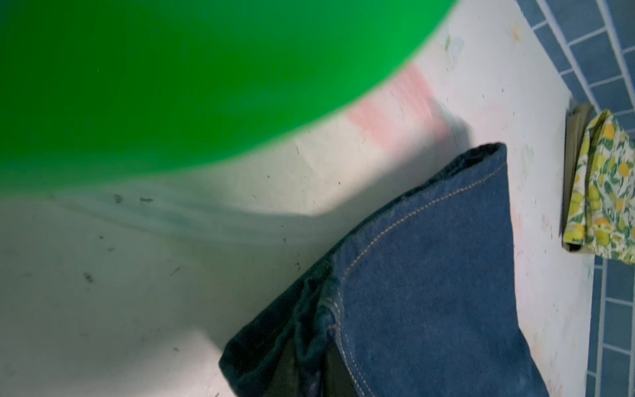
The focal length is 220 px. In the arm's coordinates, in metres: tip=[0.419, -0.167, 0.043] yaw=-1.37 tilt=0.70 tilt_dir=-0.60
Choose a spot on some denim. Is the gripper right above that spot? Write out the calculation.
Denim: pixel (402, 305)
Going straight down, the gripper lands at: (286, 306)
Error right in the image ≈ 0.071 m
Error up in the image ≈ -0.008 m
Image right, in the arm's axes = (cos(yaw), sin(yaw)) = (cos(-1.37), sin(-1.37)) = (0.199, -0.980)
Image up, in the arm's axes = (-sin(yaw), cos(yaw)) = (0.980, 0.199)
Move = error right × image right + error up × image up = 0.071 × (0.199, -0.980) + (-0.008) × (0.980, 0.199) = (0.006, -0.071) m
Goal = tip + move = (0.419, -0.167) + (0.006, -0.071) = (0.425, -0.238) m
Distance to move = √(0.006² + (-0.071)²) = 0.071 m
Lined up (within 0.02 m)? 0.071 ≥ 0.02, so no
